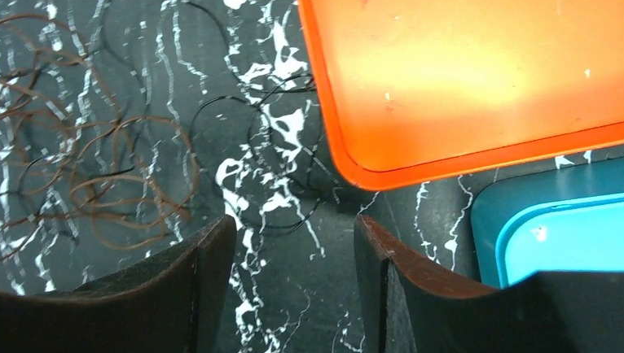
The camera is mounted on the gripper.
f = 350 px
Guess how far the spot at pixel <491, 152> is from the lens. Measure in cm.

18.7 cm

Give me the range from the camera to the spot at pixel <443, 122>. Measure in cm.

19.8 cm

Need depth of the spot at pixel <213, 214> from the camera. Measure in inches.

9.6 in

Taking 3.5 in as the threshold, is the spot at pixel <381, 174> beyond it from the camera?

yes

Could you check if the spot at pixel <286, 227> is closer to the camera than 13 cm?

no

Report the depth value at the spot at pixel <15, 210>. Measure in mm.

277 mm

